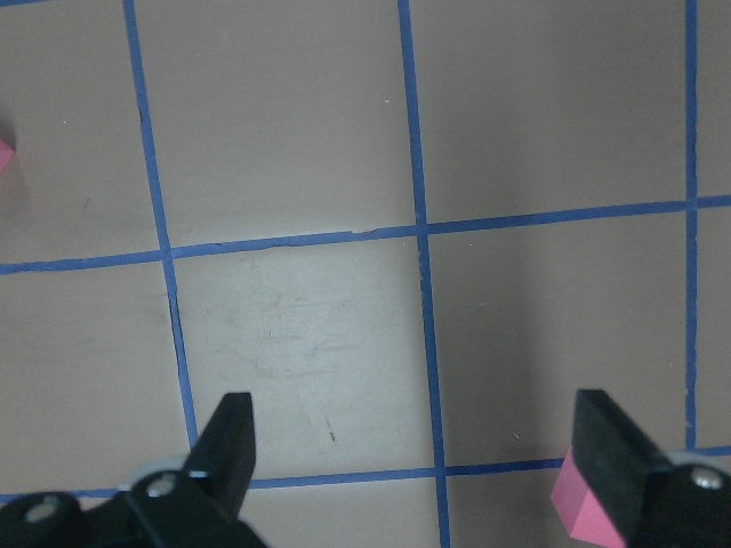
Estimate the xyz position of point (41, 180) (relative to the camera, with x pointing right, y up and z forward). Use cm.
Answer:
(-30.8, 8.4, 49.1)

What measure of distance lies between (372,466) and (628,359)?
264 mm

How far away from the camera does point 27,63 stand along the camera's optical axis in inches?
18.70

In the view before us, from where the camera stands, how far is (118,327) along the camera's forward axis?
1.678ft

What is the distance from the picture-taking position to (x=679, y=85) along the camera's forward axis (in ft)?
1.503

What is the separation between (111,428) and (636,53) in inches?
23.57

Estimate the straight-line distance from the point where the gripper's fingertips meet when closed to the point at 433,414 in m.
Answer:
0.371

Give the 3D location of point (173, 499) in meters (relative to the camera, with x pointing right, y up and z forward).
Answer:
(-0.036, -0.041, 0.095)

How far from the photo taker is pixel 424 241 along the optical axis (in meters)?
0.488

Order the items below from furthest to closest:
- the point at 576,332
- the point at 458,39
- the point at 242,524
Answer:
the point at 576,332
the point at 458,39
the point at 242,524

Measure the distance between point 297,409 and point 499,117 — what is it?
33.0cm

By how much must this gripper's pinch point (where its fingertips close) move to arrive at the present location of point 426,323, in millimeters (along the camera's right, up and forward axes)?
(37, -10, 341)

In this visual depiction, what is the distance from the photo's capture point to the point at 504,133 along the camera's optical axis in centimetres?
47.0

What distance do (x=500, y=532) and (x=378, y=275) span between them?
286mm

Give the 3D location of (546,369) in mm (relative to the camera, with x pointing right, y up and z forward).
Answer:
(162, -92, 503)

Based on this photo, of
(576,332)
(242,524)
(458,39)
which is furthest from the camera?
(576,332)

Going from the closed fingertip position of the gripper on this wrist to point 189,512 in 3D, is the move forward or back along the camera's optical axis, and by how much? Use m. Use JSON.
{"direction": "back", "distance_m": 0.069}

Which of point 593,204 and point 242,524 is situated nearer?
point 242,524

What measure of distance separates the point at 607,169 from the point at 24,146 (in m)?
0.527

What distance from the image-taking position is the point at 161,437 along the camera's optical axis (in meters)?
0.528

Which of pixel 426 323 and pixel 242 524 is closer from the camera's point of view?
pixel 242 524

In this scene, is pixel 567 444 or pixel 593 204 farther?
pixel 567 444

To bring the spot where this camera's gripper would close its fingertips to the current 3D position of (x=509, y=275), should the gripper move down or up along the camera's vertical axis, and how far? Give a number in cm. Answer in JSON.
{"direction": "up", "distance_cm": 3.5}

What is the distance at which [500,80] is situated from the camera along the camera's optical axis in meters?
0.463

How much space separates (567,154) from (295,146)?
0.791 feet

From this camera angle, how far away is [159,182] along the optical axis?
1.601 feet

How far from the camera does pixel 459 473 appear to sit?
0.523 metres
